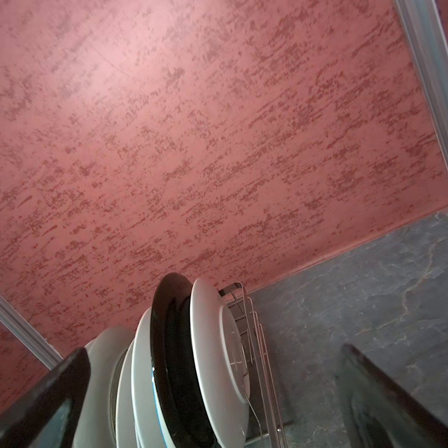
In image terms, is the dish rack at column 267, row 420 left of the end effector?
No.

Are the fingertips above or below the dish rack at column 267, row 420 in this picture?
Above.

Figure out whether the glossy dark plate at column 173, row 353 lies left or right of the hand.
Left.

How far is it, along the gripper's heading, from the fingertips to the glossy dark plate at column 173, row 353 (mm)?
126 millimeters.

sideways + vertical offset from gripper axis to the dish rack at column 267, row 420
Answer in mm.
Right by 83 millimeters and down by 304 millimeters.

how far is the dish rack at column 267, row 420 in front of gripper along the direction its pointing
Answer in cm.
13.0 centimeters.

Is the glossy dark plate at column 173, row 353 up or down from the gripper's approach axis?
Down.

